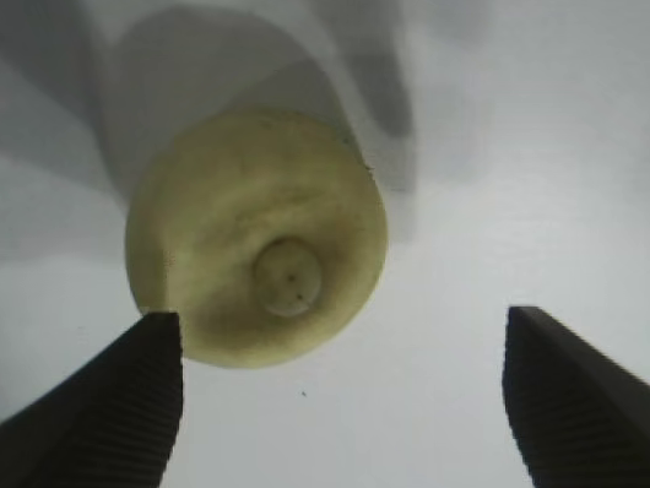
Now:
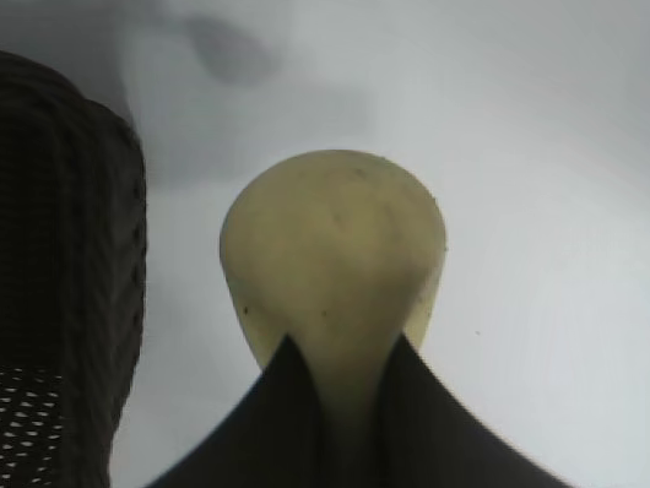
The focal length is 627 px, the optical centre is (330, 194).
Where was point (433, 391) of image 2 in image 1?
on the gripper
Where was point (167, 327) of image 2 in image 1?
out of view
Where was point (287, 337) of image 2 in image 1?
on the gripper
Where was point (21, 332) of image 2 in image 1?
out of view
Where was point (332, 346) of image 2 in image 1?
moved
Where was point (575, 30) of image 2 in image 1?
out of view
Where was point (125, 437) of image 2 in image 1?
out of view
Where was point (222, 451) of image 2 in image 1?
on the gripper
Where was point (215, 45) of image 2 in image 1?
out of view
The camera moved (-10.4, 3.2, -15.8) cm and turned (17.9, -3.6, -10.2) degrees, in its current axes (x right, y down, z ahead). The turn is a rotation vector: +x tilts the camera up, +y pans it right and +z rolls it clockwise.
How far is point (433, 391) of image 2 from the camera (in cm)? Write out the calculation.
Match in image 1: it moves with the camera, so can't triangulate
Depth ≈ 8.8 cm
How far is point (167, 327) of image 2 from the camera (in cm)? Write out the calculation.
Match in image 1: out of view, so can't triangulate
Depth ≈ 34.6 cm
